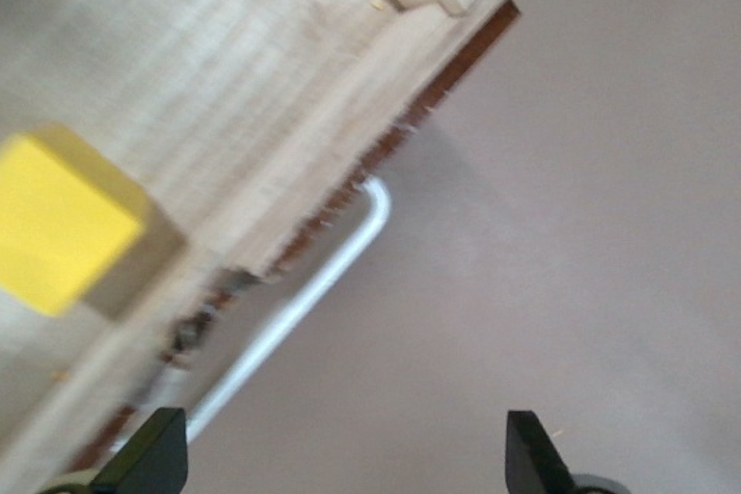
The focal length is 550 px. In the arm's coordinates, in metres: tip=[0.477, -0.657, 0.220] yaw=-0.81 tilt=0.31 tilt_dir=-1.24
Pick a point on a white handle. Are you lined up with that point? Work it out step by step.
White handle: at (305, 291)
Where the gripper would land: (273, 255)
Offset right in the picture ≈ 0.003 m
Offset up in the picture ≈ 0.015 m (as if seen from straight overhead; perspective puts the point's pixel below the landing spot)
Picture right, in the arm's axes = (cos(yaw), sin(yaw)) = (cos(-0.81), sin(-0.81)) = (0.689, -0.724)
Picture up, in the arm's axes = (-sin(yaw), cos(yaw)) = (0.724, 0.689)
Move = offset right · picture right + offset up · picture up = 0.003 · (0.689, -0.724) + 0.015 · (0.724, 0.689) = (0.013, 0.008) m
Goal = tip + move = (0.477, -0.657) + (0.013, 0.008) = (0.490, -0.649) m
Length of the move = √(0.013² + 0.008²) = 0.015 m
Lined up (within 0.02 m)? 0.015 < 0.02, so yes
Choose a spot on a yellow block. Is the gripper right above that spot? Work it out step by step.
Yellow block: at (32, 235)
Where the gripper would land: (273, 255)
Offset right in the picture ≈ -0.094 m
Offset up in the picture ≈ 0.058 m
Picture right, in the arm's axes = (cos(yaw), sin(yaw)) = (cos(-0.81), sin(-0.81)) = (0.689, -0.724)
Picture up, in the arm's axes = (-sin(yaw), cos(yaw)) = (0.724, 0.689)
Move = offset right · picture right + offset up · picture up = -0.094 · (0.689, -0.724) + 0.058 · (0.724, 0.689) = (-0.023, 0.108) m
Goal = tip + move = (0.477, -0.657) + (-0.023, 0.108) = (0.454, -0.549) m
Length of the move = √((-0.023)² + 0.108²) = 0.110 m
Lined up (within 0.02 m)? 0.110 ≥ 0.02, so no
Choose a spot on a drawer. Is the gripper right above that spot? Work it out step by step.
Drawer: at (208, 31)
Where the gripper would land: (273, 255)
Offset right in the picture ≈ -0.031 m
Offset up in the picture ≈ 0.132 m
Picture right, in the arm's axes = (cos(yaw), sin(yaw)) = (cos(-0.81), sin(-0.81)) = (0.689, -0.724)
Picture up, in the arm's axes = (-sin(yaw), cos(yaw)) = (0.724, 0.689)
Move = offset right · picture right + offset up · picture up = -0.031 · (0.689, -0.724) + 0.132 · (0.724, 0.689) = (0.074, 0.113) m
Goal = tip + move = (0.477, -0.657) + (0.074, 0.113) = (0.551, -0.544) m
Length of the move = √(0.074² + 0.113²) = 0.135 m
Lined up (within 0.02 m)? 0.135 ≥ 0.02, so no
